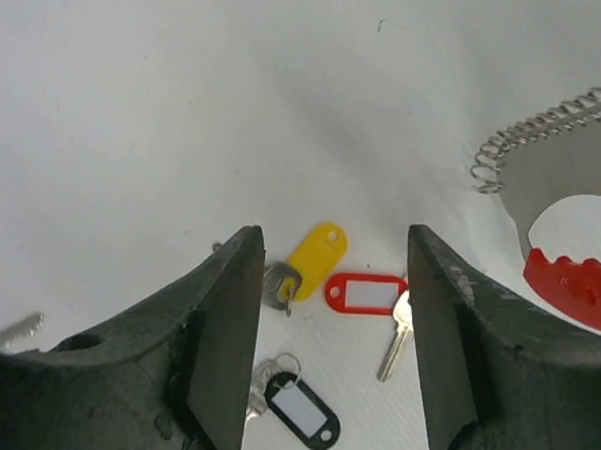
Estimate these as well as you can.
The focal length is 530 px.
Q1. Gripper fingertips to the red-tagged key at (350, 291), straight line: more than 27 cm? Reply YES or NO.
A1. NO

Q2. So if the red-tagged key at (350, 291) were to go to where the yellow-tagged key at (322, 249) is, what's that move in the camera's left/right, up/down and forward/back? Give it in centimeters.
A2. 1.5 cm to the left, then 2.3 cm up, then 0.3 cm forward

